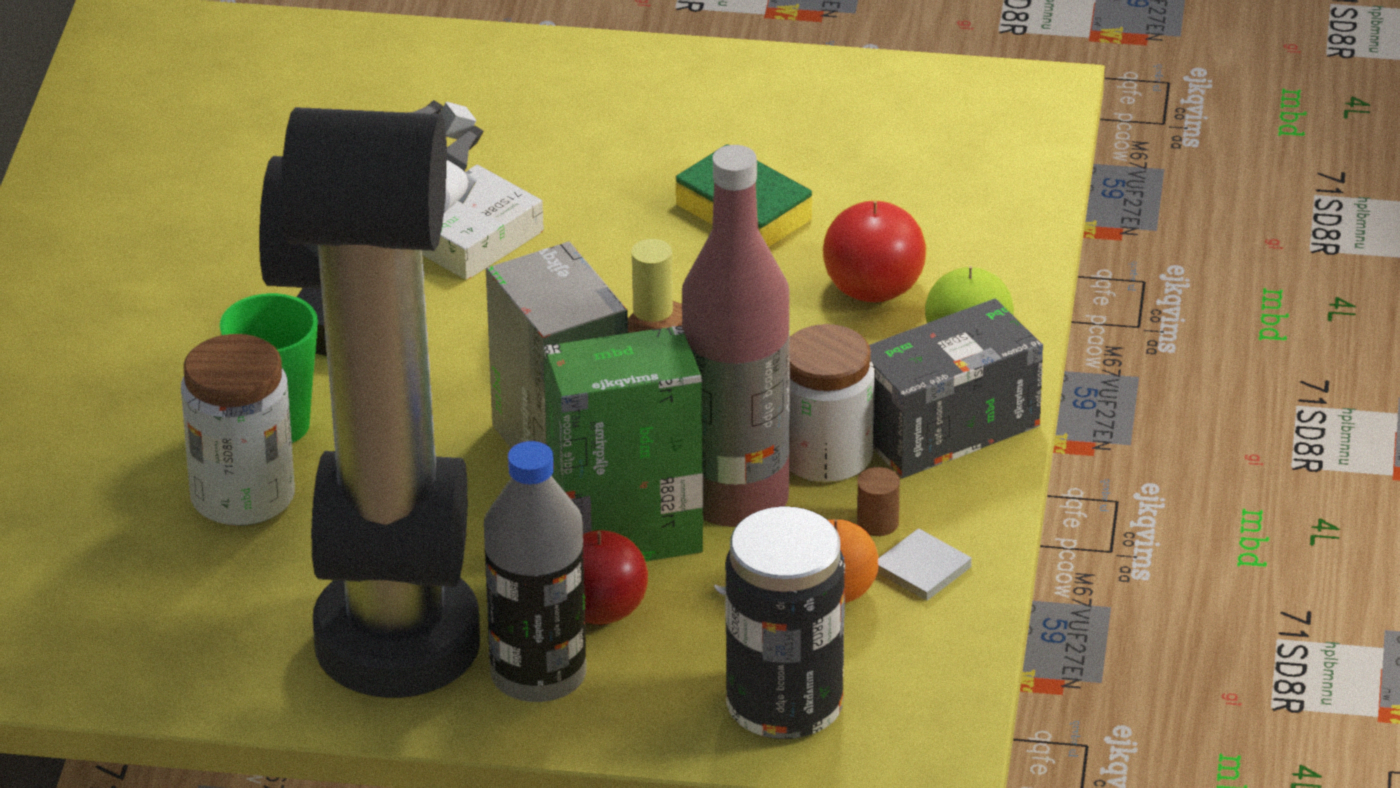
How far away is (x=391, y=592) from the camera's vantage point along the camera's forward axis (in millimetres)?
3714

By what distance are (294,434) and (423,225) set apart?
52.3cm

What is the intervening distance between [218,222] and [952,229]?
568 mm

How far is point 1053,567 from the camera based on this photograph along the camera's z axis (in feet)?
15.721

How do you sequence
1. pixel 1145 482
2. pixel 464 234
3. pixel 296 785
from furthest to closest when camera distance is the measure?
1. pixel 1145 482
2. pixel 296 785
3. pixel 464 234

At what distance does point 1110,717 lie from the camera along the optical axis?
15.208 feet

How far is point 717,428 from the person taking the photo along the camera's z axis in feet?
12.580

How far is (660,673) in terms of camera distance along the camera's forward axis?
3.765 meters

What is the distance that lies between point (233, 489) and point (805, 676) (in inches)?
18.40

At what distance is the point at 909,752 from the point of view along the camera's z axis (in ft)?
12.134

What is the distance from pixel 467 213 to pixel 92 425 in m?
0.349

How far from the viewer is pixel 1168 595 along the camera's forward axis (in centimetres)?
476.0

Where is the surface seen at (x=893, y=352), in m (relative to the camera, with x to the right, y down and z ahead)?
(0.141, -0.030, 3.920)

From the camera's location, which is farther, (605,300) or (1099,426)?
(1099,426)

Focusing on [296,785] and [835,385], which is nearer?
[835,385]

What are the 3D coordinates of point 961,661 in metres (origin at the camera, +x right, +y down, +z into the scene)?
(0.183, 0.187, 3.772)

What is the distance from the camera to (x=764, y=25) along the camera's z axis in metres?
5.458

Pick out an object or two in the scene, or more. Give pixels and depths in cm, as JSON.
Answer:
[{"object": "tile", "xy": [923, 564], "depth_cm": 384.1}]
